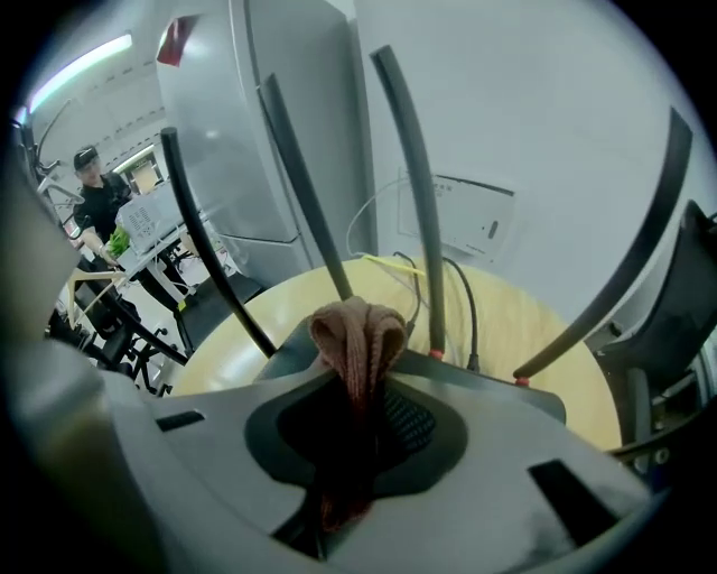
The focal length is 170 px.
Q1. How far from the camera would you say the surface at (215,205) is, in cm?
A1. About 45.7cm

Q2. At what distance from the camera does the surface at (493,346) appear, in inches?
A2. About 6.0in

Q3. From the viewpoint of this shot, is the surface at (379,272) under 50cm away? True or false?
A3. True

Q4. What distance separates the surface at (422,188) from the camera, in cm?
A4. About 6.5cm

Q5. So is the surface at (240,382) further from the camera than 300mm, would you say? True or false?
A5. False

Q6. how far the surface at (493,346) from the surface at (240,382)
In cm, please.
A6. About 29.2cm

